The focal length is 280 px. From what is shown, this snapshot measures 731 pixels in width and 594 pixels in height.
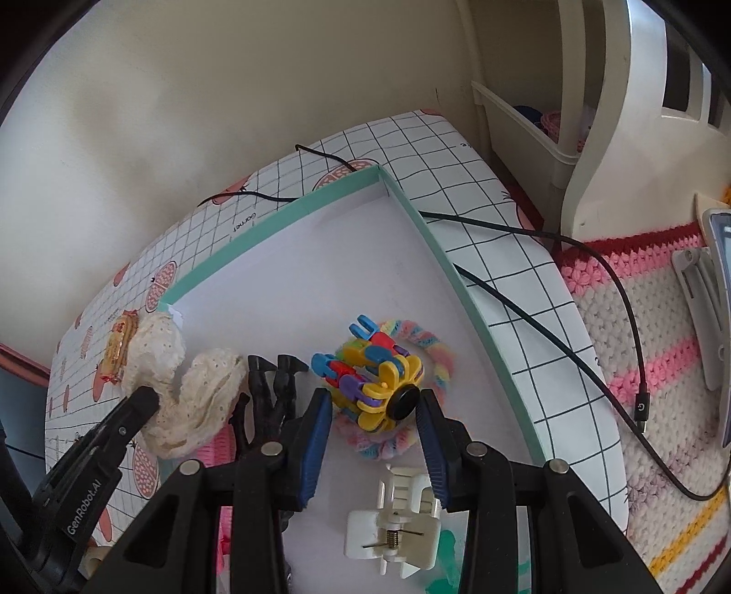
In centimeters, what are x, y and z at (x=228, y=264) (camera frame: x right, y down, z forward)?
(-11.8, -4.8, 21.0)

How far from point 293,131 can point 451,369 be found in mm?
376

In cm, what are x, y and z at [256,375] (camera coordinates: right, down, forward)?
(-6.4, 3.0, 14.7)

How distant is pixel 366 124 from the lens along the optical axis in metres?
0.269

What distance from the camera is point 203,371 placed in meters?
0.131

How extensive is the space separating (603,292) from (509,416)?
10.3 centimetres

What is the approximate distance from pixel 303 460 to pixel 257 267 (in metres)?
0.179

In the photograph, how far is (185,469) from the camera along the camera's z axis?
0.061 meters

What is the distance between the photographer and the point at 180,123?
251 millimetres

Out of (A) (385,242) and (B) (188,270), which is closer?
(A) (385,242)

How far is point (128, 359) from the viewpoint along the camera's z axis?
0.389 ft

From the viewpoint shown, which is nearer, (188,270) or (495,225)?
(495,225)

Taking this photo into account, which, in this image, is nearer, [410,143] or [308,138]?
[410,143]

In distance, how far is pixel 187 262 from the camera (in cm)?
27.1

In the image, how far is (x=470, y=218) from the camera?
176mm

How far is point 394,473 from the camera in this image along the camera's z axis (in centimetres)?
10.0

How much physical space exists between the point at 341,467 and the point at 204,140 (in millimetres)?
436
